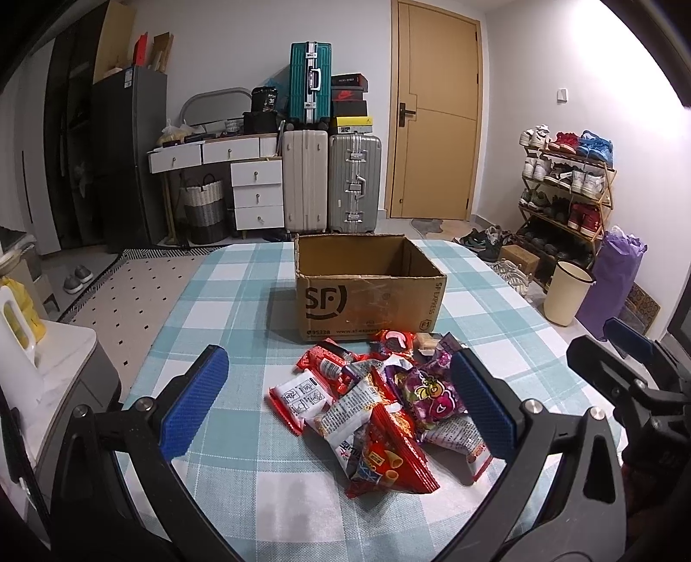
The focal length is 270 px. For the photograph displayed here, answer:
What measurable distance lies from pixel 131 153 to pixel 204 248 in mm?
1090

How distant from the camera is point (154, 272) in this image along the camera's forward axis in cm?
173.2

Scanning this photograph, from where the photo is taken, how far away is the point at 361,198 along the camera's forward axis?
87.16 inches

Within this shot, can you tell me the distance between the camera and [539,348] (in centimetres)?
42.9

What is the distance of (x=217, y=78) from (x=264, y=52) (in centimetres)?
47.5

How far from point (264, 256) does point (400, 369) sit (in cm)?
55.8

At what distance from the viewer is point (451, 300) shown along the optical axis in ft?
1.938

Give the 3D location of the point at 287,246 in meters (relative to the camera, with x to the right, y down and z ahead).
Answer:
(-0.163, -0.081, 0.829)

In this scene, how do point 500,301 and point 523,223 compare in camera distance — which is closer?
point 500,301

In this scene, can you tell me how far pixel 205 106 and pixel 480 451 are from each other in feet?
8.845

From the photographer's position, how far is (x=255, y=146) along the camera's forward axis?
188.7 cm

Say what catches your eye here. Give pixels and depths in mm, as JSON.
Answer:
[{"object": "square cardboard box", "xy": [367, 290], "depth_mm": 415}, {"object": "checked tabletop", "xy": [225, 311], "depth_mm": 525}]

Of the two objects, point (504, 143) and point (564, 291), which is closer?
point (564, 291)

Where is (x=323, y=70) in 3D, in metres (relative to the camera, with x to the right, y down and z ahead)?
(-0.132, -1.641, 1.714)

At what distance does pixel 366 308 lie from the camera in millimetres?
431

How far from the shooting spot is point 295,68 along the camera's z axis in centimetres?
167.1

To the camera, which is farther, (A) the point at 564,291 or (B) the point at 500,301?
(A) the point at 564,291

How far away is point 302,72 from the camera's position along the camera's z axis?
5.559ft
